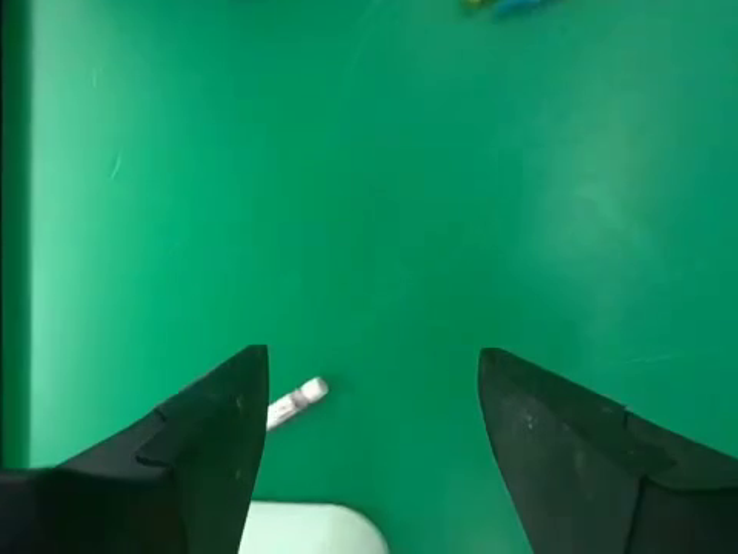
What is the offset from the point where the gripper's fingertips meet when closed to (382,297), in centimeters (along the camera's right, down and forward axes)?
(0.4, -1.2, 9.6)

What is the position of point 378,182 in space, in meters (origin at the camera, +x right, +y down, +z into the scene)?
(0.004, -0.038, 0.200)

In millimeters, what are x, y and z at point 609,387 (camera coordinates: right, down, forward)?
(92, 42, 197)

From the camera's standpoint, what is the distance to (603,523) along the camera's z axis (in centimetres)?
6.8

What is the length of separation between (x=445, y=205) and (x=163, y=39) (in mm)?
138

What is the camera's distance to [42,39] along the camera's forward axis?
0.698 ft

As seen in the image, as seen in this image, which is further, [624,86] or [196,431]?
[624,86]

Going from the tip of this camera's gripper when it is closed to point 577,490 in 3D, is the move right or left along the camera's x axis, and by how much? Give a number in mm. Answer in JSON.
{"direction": "right", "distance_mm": 28}

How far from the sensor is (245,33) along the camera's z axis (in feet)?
0.655

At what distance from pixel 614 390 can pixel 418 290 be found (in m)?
0.083

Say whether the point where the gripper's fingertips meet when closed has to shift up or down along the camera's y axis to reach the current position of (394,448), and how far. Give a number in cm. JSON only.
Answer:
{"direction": "down", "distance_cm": 5.3}

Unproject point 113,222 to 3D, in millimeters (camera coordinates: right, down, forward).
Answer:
(-117, -25, 219)

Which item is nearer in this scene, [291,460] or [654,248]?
[654,248]

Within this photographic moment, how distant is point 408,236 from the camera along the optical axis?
20.1cm

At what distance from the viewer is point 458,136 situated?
19.3cm

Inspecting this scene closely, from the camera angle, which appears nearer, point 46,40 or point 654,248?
point 654,248

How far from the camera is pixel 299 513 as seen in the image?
21.3 centimetres

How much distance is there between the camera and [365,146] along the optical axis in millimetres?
199

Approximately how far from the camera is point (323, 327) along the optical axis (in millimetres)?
211

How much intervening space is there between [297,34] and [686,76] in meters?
0.142

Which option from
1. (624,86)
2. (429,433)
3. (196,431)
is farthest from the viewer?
(429,433)

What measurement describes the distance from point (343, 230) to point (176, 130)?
0.085 m

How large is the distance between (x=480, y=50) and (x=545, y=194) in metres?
0.059

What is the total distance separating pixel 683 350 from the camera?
7.55 inches

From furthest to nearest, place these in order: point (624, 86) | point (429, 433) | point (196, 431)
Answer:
1. point (429, 433)
2. point (624, 86)
3. point (196, 431)

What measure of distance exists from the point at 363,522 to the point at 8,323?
196 mm

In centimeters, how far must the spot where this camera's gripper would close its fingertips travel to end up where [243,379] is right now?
3.5
